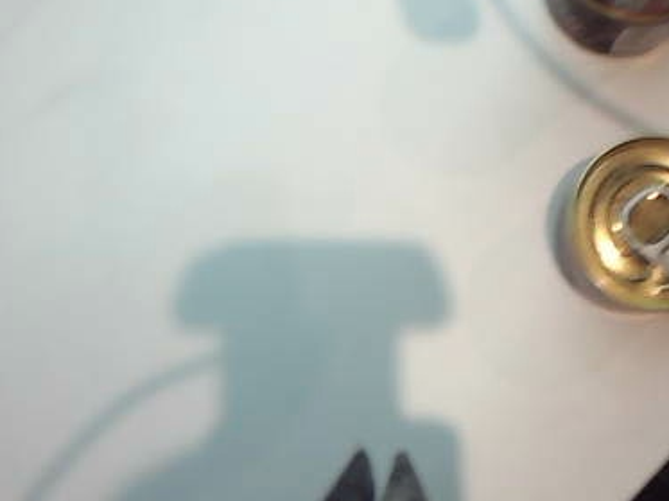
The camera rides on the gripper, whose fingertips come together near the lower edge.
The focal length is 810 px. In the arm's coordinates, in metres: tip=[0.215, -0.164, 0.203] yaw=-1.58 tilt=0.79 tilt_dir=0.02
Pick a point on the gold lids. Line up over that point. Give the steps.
Gold lids: pixel (659, 223)
Where the gripper would land: (445, 428)
Error right in the image ≈ 0.065 m
Error up in the image ≈ 0.062 m
Image right, in the arm's axes = (cos(yaw), sin(yaw)) = (cos(-1.58), sin(-1.58)) = (-0.009, -1.000)
Image up, in the arm's axes = (-sin(yaw), cos(yaw)) = (1.000, -0.009)
Move = error right × image right + error up × image up = 0.065 × (-0.009, -1.000) + 0.062 × (1.000, -0.009) = (0.061, -0.066) m
Goal = tip + move = (0.215, -0.164) + (0.061, -0.066) = (0.276, -0.230) m
Distance to move = √(0.061² + (-0.066)²) = 0.090 m
Lined up to begin with (within 0.02 m)? 0.090 ≥ 0.02, so no
